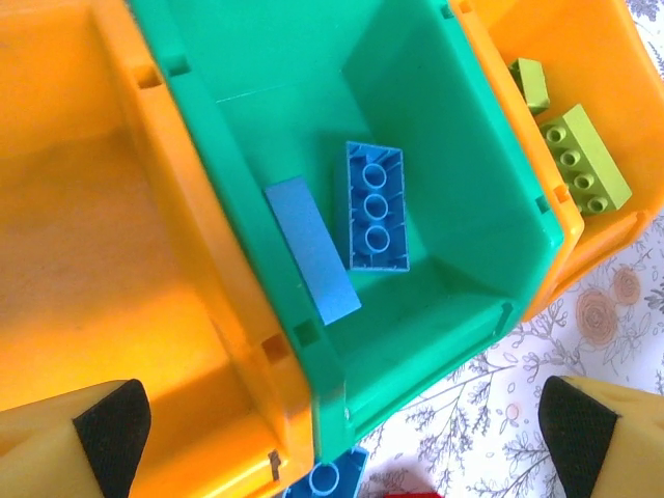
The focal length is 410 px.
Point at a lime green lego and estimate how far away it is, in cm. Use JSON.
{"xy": [593, 178], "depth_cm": 23.1}
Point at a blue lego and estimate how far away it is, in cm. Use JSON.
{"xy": [309, 243], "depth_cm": 17.2}
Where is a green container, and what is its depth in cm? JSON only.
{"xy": [277, 82], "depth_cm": 21.3}
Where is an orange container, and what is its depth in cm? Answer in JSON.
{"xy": [128, 282], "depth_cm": 17.5}
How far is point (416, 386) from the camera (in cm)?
17.9
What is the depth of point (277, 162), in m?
0.209
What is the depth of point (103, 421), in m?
0.078
